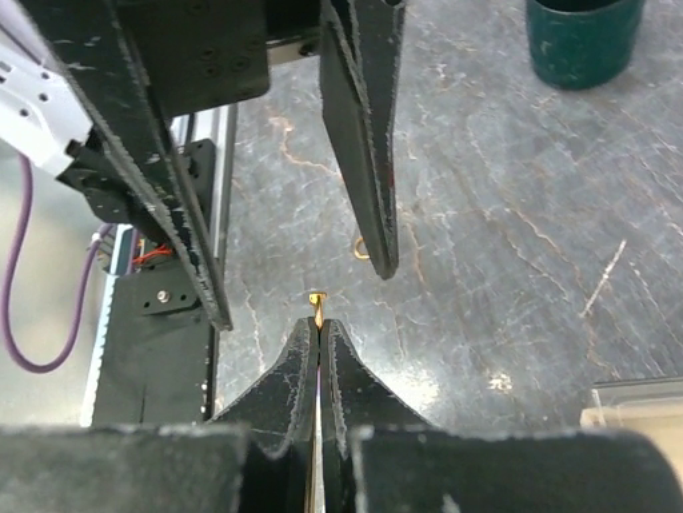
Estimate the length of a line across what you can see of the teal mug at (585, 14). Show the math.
Actual span ≈ 8.0 cm
Opposite edges: (527, 14), (640, 14)
Apparent span = 640 - 527 = 113 px
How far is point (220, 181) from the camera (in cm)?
53.8
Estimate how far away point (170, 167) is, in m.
0.132
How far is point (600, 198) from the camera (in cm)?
39.6
